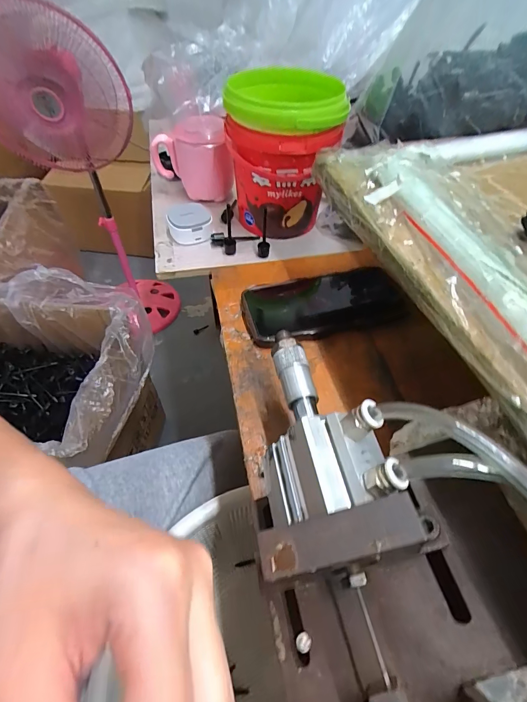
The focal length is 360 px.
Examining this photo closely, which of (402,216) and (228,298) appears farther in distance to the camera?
(228,298)

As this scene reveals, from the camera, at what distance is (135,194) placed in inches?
51.83

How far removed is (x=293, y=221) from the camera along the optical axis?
0.448 metres

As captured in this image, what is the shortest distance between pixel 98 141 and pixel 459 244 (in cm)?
93.0

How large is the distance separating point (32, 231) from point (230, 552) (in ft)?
3.405

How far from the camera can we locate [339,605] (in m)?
0.194

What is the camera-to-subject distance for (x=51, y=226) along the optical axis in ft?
3.753

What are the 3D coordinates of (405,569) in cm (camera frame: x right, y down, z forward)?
(7.8, 12.0, 19.5)

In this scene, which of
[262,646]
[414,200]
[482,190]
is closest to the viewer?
[414,200]

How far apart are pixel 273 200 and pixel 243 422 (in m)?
0.269

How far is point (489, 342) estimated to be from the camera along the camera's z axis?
17.4 cm

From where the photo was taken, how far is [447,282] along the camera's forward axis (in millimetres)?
201

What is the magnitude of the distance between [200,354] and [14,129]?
79.0cm

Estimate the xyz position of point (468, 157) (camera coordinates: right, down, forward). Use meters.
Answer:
(0.168, -0.159, 0.292)

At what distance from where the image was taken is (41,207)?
109.5cm

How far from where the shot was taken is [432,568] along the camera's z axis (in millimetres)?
192

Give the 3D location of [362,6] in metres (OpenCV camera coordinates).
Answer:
(0.121, -0.420, 0.432)

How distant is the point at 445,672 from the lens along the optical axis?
16.9cm

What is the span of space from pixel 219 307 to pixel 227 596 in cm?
38.4

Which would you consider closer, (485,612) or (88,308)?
(485,612)

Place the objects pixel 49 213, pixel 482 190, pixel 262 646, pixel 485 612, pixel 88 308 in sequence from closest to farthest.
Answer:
pixel 485 612
pixel 482 190
pixel 262 646
pixel 88 308
pixel 49 213

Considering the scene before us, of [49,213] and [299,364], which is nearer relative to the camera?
[299,364]

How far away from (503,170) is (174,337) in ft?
3.771
